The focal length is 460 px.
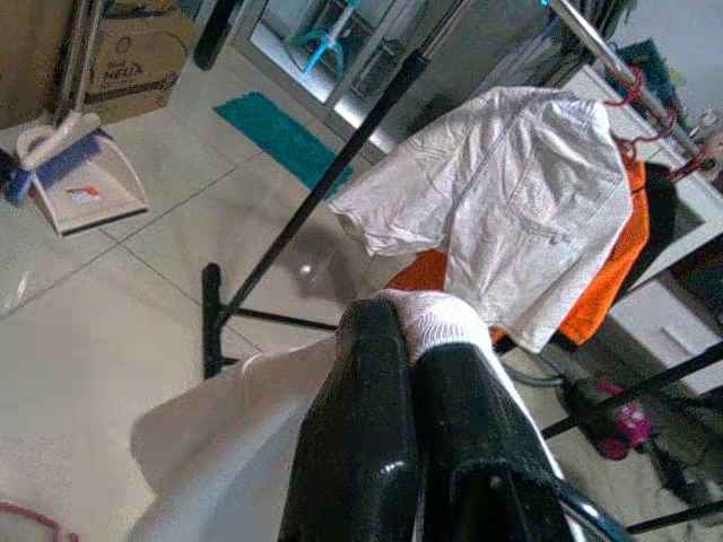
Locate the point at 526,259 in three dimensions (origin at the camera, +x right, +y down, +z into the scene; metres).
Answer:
(0.295, -0.021, 0.844)

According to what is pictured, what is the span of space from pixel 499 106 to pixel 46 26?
0.898 m

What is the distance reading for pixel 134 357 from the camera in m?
0.886

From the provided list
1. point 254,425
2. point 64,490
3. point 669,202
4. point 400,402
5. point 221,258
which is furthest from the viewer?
point 221,258

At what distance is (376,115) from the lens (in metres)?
0.671

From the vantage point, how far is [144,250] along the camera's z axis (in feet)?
3.424

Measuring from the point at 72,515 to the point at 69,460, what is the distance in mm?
84

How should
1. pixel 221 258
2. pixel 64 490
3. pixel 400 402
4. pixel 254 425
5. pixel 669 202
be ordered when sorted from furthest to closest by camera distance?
pixel 221 258 → pixel 669 202 → pixel 64 490 → pixel 254 425 → pixel 400 402

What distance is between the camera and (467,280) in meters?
0.886

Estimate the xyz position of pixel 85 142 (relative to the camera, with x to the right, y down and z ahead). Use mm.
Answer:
(-646, -293, 1034)

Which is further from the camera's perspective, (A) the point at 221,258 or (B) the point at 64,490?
(A) the point at 221,258

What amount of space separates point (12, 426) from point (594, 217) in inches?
40.13

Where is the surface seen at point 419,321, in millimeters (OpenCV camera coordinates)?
(9, 9, 80)

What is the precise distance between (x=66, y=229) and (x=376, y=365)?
42.99 inches

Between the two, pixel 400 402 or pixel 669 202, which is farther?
pixel 669 202

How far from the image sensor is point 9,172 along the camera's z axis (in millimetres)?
876

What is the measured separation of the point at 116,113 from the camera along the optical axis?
3.955ft

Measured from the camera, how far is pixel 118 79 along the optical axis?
1111 millimetres

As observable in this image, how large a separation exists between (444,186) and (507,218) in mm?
133

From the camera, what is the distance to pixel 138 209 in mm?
1096

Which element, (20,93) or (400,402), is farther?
(20,93)

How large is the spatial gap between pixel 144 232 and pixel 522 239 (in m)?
0.848

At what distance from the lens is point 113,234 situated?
102.2 centimetres
